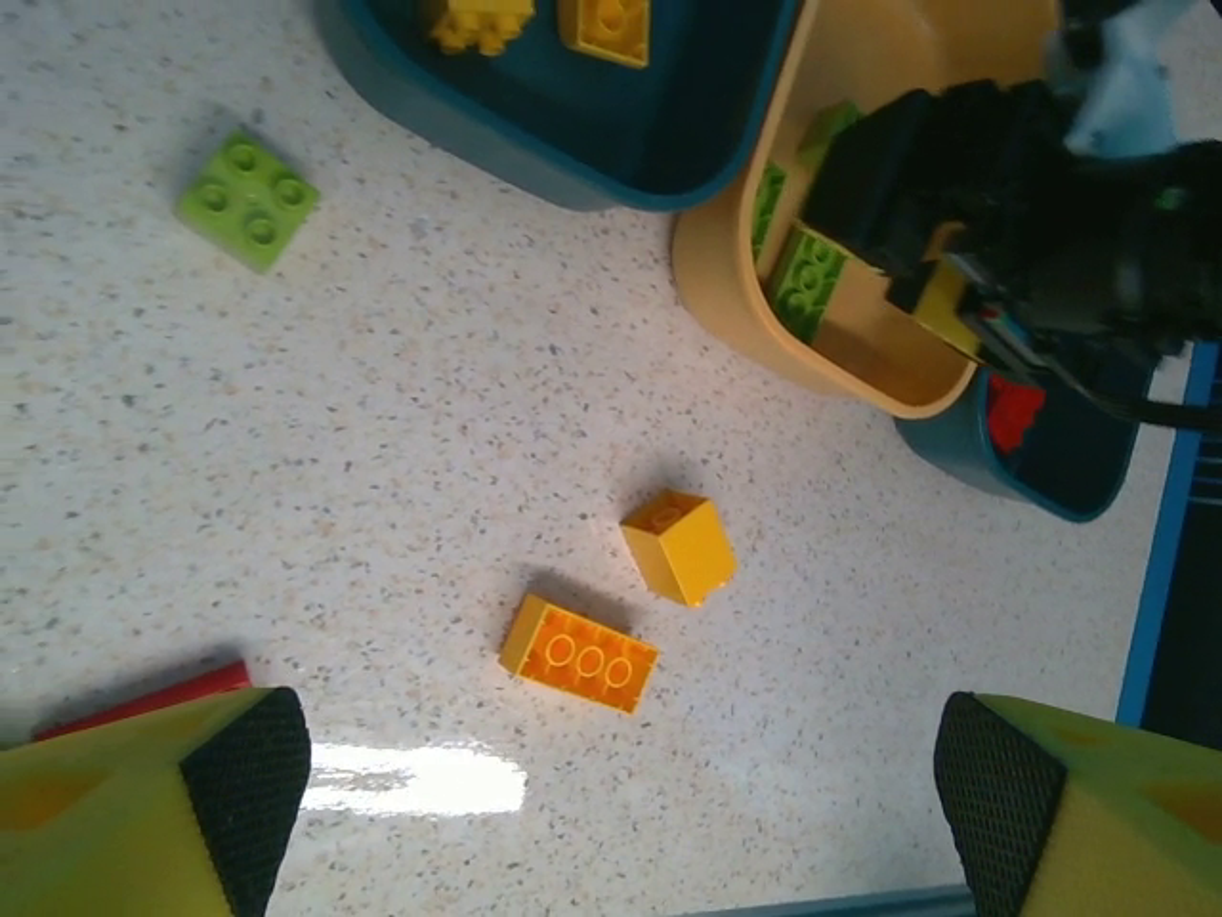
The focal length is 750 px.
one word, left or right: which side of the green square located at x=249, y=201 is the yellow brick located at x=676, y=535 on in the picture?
Right
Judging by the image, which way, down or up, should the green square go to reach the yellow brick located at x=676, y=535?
Down
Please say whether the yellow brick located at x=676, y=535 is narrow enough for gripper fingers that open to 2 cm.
Nope
